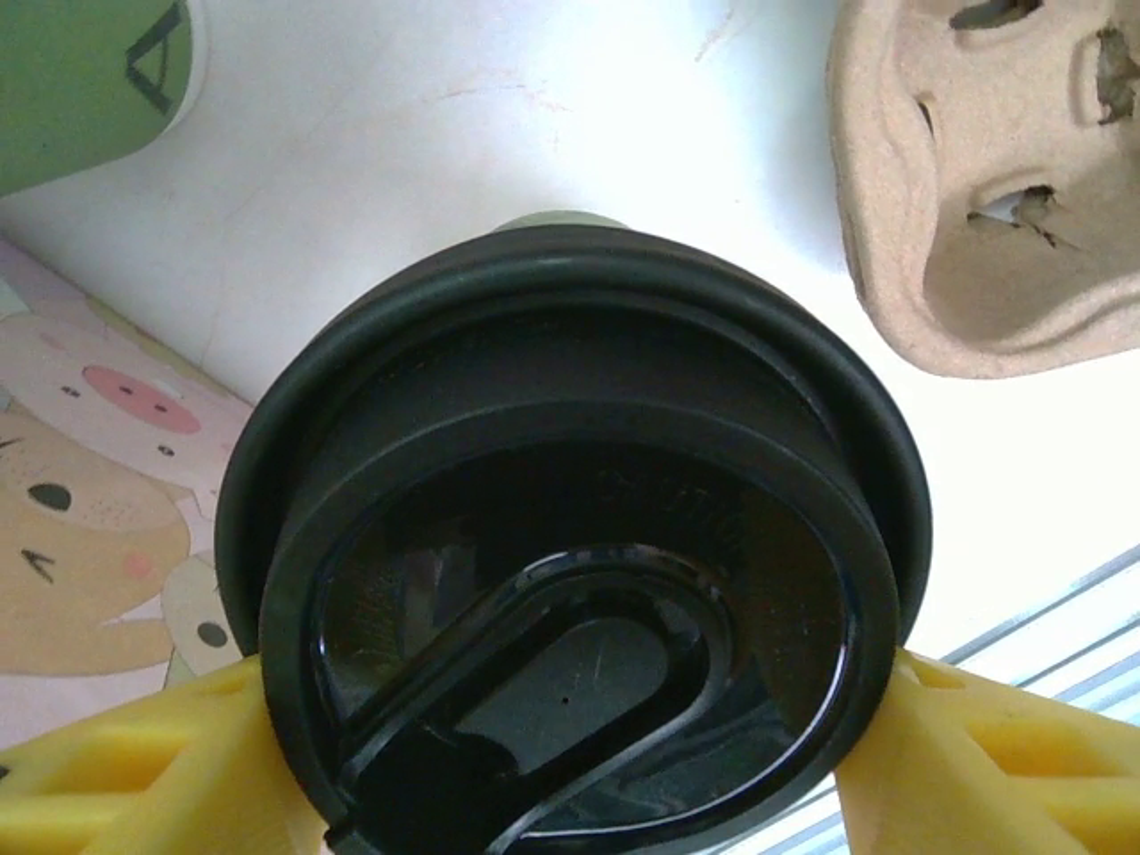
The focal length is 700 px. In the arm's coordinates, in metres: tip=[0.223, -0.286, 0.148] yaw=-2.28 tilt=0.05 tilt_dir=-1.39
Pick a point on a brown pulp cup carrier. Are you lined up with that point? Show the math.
Brown pulp cup carrier: at (987, 152)
Where the gripper would land: (582, 687)
Offset right in the image: about 0.108 m
Offset up in the image: about 0.061 m
Image right, in the arm's axes = (cos(yaw), sin(yaw)) = (cos(-2.28), sin(-2.28)) = (-0.651, -0.759)
Image up, in the arm's axes = (-sin(yaw), cos(yaw)) = (0.759, -0.651)
Move = offset right * image right + offset up * image up = 0.108 * (-0.651, -0.759) + 0.061 * (0.759, -0.651) = (-0.024, -0.122) m
Target = tip + move = (0.223, -0.286) + (-0.024, -0.122) = (0.199, -0.408) m
Length of the move = sqrt((-0.024)^2 + (-0.122)^2) = 0.124 m
Lined up (within 0.02 m)? 0.124 >= 0.02, so no
